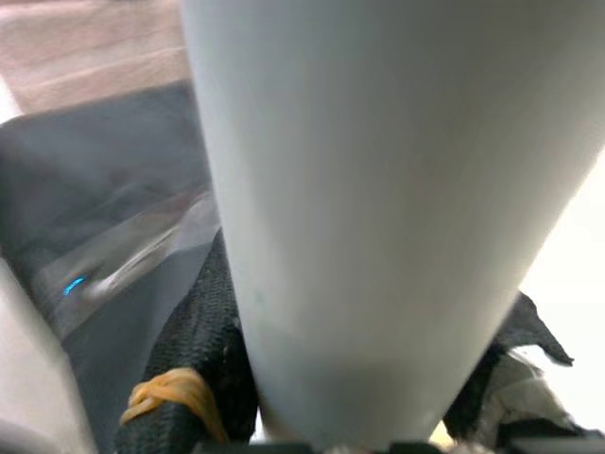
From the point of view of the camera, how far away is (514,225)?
1.91 inches

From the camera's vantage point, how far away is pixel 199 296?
0.07 meters

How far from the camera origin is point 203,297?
65mm

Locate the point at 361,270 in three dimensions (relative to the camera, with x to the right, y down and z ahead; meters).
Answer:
(0.008, 0.007, 0.051)

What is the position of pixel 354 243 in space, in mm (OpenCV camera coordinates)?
(6, 3, 48)

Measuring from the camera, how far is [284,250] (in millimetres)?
53

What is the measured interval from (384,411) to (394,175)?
41 millimetres

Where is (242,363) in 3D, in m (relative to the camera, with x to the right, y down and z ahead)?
(-0.010, 0.023, 0.062)

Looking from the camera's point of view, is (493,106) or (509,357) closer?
(493,106)

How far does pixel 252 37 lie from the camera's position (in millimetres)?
39

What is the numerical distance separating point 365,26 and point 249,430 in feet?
0.21

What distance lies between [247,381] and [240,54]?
0.05 metres

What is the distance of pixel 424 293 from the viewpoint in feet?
0.18

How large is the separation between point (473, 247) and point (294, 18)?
0.04 meters

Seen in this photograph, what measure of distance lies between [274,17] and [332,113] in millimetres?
11

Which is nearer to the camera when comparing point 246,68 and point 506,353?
point 246,68

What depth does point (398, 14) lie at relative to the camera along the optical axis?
34 millimetres

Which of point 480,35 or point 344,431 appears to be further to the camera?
point 344,431

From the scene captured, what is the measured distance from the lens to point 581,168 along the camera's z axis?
47mm

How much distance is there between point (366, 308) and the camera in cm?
5.6
